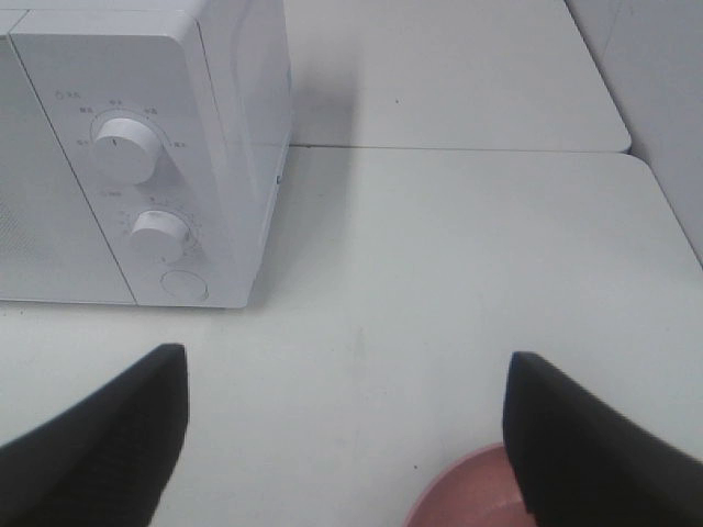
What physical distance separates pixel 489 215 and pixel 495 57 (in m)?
0.301

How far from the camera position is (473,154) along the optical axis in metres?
0.603

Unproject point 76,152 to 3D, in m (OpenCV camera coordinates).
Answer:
(-0.169, -0.056, 0.341)

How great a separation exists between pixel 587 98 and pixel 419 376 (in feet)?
1.433

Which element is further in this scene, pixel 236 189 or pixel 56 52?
pixel 236 189

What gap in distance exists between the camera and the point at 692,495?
0.069 meters

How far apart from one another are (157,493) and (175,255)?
0.961ft

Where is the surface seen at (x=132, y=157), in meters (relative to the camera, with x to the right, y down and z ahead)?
(-0.128, -0.050, 0.322)

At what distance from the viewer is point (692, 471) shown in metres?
0.076

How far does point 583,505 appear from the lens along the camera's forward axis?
0.089 metres

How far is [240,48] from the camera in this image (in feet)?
1.294

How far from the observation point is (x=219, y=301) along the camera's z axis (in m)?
0.442

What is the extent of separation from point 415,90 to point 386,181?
17.5cm

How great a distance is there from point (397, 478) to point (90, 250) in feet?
0.893

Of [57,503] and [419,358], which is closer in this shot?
[57,503]

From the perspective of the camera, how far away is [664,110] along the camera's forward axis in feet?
1.865

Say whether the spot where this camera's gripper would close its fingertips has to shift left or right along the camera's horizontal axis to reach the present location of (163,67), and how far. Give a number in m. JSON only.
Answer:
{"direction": "left", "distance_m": 0.101}

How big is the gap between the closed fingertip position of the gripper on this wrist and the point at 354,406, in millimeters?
300

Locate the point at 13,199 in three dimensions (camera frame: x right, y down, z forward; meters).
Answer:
(-0.228, -0.030, 0.374)

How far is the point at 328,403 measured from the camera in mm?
409

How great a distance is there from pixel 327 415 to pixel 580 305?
23.2 centimetres

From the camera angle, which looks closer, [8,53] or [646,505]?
[646,505]

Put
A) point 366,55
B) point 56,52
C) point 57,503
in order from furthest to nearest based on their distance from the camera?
1. point 366,55
2. point 56,52
3. point 57,503

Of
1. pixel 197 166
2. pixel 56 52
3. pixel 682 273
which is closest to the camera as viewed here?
pixel 56 52

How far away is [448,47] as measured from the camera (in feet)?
2.484

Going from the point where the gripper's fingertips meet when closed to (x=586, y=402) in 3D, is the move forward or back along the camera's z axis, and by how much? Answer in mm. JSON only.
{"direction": "back", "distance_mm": 23}

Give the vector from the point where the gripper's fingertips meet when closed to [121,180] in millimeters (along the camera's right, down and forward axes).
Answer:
(-140, -70, 215)
